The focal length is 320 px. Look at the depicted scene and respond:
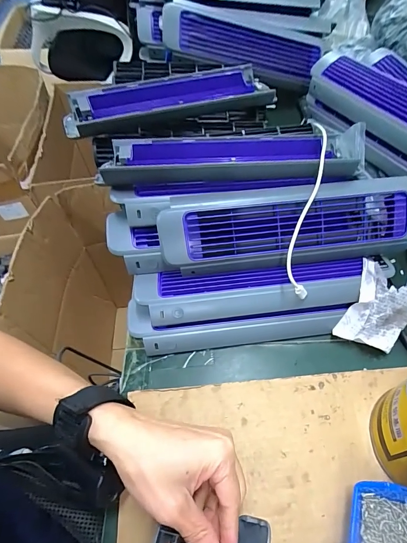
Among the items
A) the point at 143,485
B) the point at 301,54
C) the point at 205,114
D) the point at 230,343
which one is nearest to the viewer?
the point at 143,485

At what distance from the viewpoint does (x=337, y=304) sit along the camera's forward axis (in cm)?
35.0

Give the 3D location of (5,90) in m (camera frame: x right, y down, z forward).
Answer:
(-0.599, -0.526, 1.238)

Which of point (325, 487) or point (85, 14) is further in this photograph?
point (85, 14)

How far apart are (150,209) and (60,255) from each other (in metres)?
0.597

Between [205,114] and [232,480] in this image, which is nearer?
[232,480]

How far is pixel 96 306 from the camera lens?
1.052 m

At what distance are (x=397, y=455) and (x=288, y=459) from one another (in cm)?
10.0

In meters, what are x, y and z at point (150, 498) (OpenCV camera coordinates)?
(-0.037, 0.156, 0.195)

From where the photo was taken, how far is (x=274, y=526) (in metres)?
0.238

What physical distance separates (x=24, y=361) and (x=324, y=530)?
302mm

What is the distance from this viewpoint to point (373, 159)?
19.11 inches

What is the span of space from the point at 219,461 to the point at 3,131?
4.578 ft

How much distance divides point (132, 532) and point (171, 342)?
183 millimetres

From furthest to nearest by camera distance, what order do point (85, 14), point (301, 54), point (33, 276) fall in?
point (85, 14)
point (33, 276)
point (301, 54)

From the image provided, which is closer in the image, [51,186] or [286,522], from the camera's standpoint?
[286,522]

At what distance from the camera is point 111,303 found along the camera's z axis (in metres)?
1.096

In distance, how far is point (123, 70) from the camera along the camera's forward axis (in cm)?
62.4

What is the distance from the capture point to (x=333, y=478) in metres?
0.255

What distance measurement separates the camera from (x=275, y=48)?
0.608 metres

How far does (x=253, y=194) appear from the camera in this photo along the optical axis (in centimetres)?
35.6

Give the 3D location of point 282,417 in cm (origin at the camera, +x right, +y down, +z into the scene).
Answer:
(8.2, 15.4, 29.7)

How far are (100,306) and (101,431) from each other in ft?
2.864
